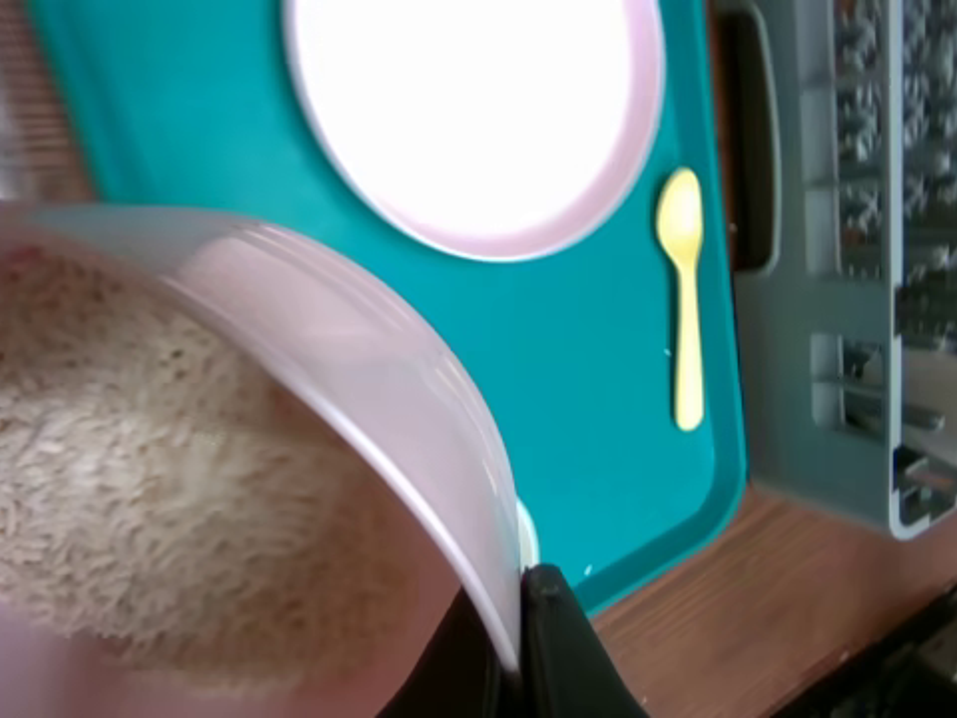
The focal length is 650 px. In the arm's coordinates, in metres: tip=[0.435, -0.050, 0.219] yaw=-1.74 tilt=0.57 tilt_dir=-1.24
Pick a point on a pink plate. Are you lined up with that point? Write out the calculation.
Pink plate: at (481, 102)
Where the gripper would land: (268, 349)
Error right in the picture ≈ 0.100 m
Error up in the picture ≈ 0.113 m
Picture right, in the arm's axes = (cos(yaw), sin(yaw)) = (cos(-1.74), sin(-1.74)) = (-0.168, -0.986)
Picture up, in the arm's axes = (-sin(yaw), cos(yaw)) = (0.986, -0.168)
Move = error right × picture right + error up × picture up = 0.100 × (-0.168, -0.986) + 0.113 × (0.986, -0.168) = (0.095, -0.118) m
Target = tip + move = (0.435, -0.050) + (0.095, -0.118) = (0.530, -0.168) m
Distance to move = √(0.095² + (-0.118)²) = 0.151 m
Lined up (within 0.02 m)? 0.151 ≥ 0.02, so no
